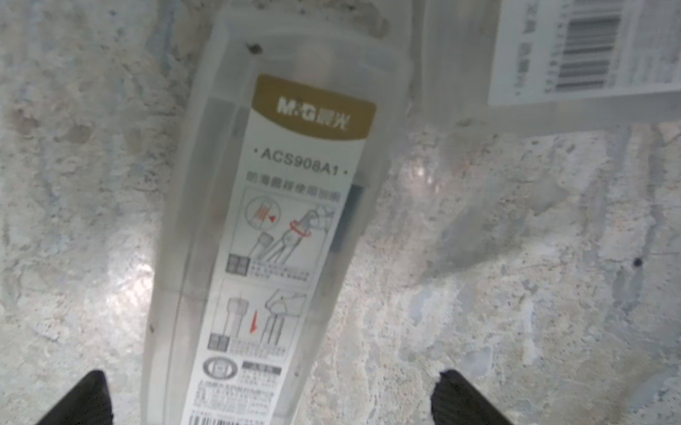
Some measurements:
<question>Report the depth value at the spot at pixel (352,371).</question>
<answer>139mm</answer>
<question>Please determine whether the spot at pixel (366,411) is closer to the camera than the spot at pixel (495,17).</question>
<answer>no</answer>
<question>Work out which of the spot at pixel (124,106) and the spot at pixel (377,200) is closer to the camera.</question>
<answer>the spot at pixel (124,106)</answer>
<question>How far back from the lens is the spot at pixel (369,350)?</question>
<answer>135mm</answer>
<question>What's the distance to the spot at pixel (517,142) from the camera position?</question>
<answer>113mm</answer>
